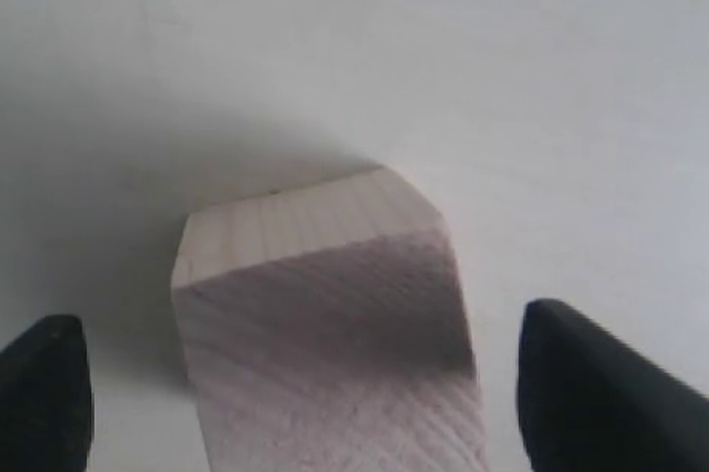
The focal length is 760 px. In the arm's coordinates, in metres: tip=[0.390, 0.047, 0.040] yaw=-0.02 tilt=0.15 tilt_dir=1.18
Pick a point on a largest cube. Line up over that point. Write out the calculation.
Largest cube: at (318, 294)
Going straight down, the gripper lands at: (298, 355)
Offset right in the picture ≈ 0.004 m
Offset up in the picture ≈ 0.010 m
Picture right, in the arm's axes = (cos(yaw), sin(yaw)) = (cos(-0.02), sin(-0.02)) = (1.000, -0.020)
Picture up, in the arm's axes = (-sin(yaw), cos(yaw)) = (0.020, 1.000)
Move = offset right * picture right + offset up * picture up = 0.004 * (1.000, -0.020) + 0.010 * (0.020, 1.000) = (0.004, 0.010) m
New position = tip + move = (0.390, 0.047) + (0.004, 0.010) = (0.394, 0.057) m
Length of the move = sqrt(0.004^2 + 0.010^2) = 0.011 m
Already lined up (within 0.02 m)? 0.011 < 0.02, so yes
